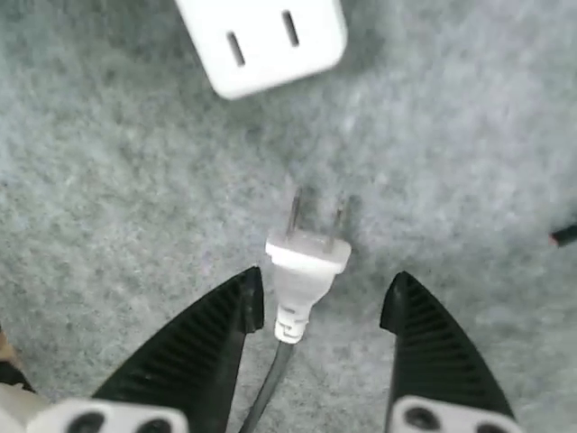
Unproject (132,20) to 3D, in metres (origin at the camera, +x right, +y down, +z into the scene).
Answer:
(-0.041, -0.049, 0.102)

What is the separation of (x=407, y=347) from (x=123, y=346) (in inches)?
4.88

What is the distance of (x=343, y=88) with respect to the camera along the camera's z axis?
0.102 m

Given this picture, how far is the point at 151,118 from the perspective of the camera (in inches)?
4.54

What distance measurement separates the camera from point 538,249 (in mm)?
116

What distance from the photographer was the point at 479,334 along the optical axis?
135mm

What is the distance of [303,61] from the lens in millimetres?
83

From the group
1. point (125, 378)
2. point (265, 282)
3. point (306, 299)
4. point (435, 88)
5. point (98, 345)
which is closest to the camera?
point (125, 378)

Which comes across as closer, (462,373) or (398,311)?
(462,373)

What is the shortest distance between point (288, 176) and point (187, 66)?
40mm

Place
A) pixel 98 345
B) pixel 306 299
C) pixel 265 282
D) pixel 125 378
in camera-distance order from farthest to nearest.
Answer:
pixel 98 345, pixel 265 282, pixel 306 299, pixel 125 378

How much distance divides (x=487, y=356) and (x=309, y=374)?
0.064 meters

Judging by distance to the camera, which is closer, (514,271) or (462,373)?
(462,373)

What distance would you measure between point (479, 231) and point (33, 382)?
203mm

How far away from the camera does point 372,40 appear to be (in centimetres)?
9.6

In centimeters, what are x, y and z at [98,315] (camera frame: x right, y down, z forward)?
(-7.7, 3.8, 16.0)

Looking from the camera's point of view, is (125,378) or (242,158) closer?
(125,378)

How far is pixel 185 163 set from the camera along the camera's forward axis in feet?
0.397

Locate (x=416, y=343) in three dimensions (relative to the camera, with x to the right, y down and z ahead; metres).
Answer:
(0.027, 0.028, 0.091)

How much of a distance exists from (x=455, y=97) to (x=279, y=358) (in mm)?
107

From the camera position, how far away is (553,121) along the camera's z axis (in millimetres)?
98

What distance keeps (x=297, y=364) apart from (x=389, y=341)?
37mm

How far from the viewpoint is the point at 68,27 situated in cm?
10.6
